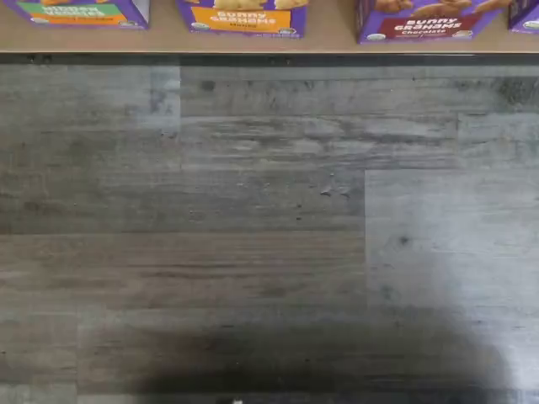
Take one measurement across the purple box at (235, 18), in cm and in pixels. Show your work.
Physical size ~ 13.6 cm
Opposite edges: (184, 18), (306, 18)
Apparent size = 306 - 184 = 122 px
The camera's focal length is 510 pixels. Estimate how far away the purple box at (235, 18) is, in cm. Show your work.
Distance = focal length * physical size / apparent size = 510 * 13.6 / 122 = 56.9 cm
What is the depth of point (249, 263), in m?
0.68
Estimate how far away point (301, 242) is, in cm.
68.4
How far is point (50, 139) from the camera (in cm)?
68.7
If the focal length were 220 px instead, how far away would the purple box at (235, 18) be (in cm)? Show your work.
Distance = focal length * physical size / apparent size = 220 * 13.6 / 122 = 24.5 cm
